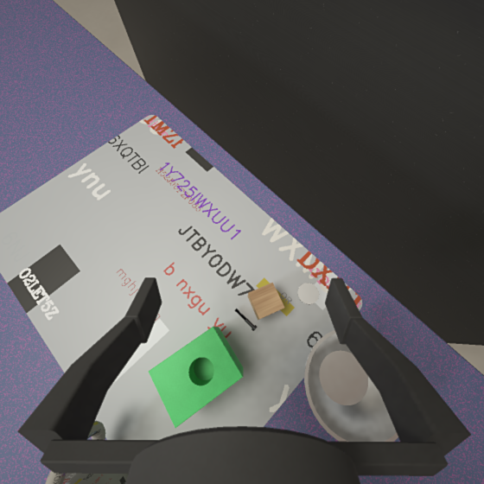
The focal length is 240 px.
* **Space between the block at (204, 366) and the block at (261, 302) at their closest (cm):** 4
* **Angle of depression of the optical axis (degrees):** 70
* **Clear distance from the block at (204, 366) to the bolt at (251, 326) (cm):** 2
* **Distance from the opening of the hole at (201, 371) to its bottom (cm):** 2
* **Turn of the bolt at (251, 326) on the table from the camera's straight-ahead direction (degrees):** 46
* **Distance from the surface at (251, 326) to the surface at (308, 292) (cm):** 7
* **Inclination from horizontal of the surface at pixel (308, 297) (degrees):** 0
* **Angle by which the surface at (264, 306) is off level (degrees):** 0
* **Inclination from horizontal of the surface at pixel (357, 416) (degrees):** 47
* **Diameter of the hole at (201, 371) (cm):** 2
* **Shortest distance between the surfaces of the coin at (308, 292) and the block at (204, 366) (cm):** 9
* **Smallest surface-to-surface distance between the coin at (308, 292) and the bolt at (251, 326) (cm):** 6
